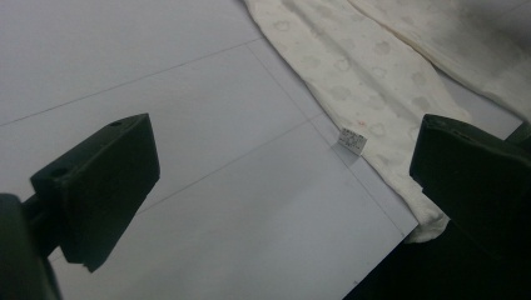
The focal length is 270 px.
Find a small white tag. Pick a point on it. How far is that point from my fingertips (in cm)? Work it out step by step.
Where the fingertips would meet: pixel (277, 138), depth: about 10.8 cm
Small white tag: pixel (352, 140), depth: about 19.8 cm
Forward = object depth - fingertip depth = 19.8 - 10.8 = 9.0 cm
Right of the fingertips: about 5.9 cm
Down from the fingertips: about -0.2 cm
Distance = sqrt(forward^2 + right^2 + down^2) = sqrt(9.0^2 + 5.9^2 + (-0.2)^2) = 10.8 cm
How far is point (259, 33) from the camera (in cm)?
25.1
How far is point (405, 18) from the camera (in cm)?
30.3
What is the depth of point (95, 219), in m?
0.06
